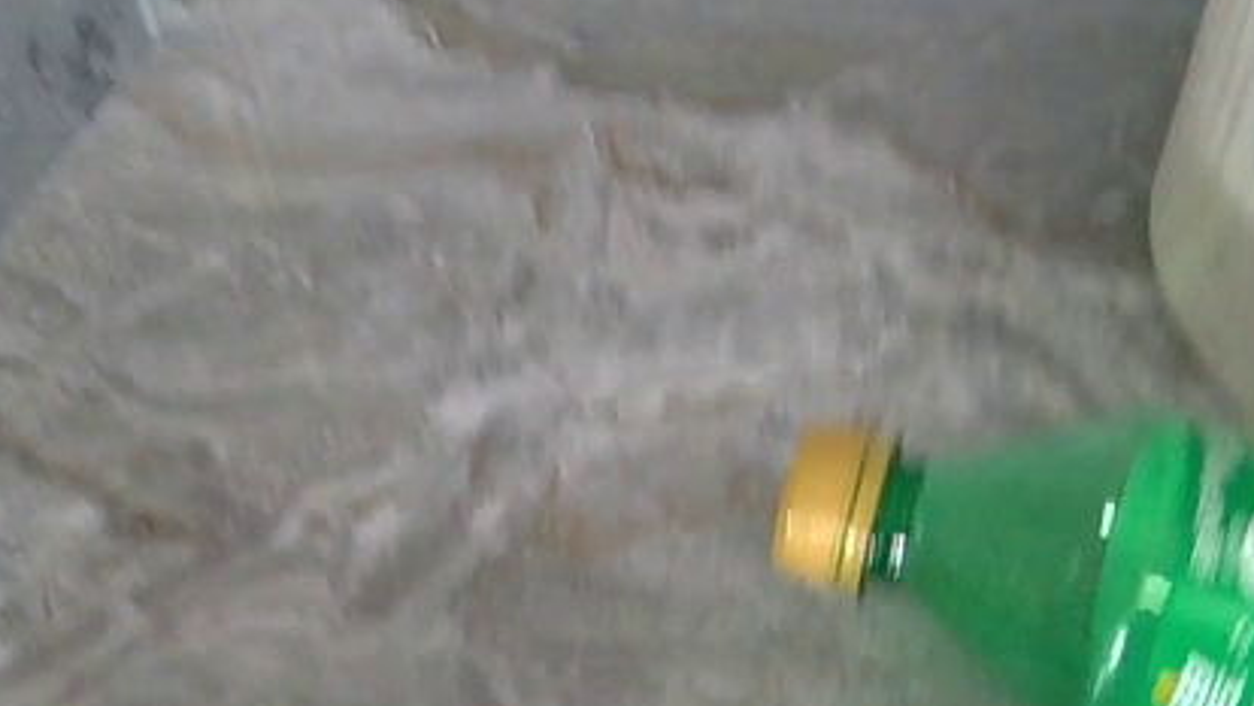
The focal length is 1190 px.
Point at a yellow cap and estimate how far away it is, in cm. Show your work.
Location: (840, 471)
Opposite edges: (811, 583), (850, 427)
Apparent size = sqrt((850 - 811)^2 + (583 - 427)^2) = 161 px
Physical size: about 3.0 cm
Depth = focal length * physical size / apparent size = 1190 * 3.0 / 161 = 22.2 cm
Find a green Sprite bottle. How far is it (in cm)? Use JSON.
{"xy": [1161, 577], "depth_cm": 18.3}
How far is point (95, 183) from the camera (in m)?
0.374
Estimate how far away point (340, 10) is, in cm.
42.8
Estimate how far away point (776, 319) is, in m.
0.304
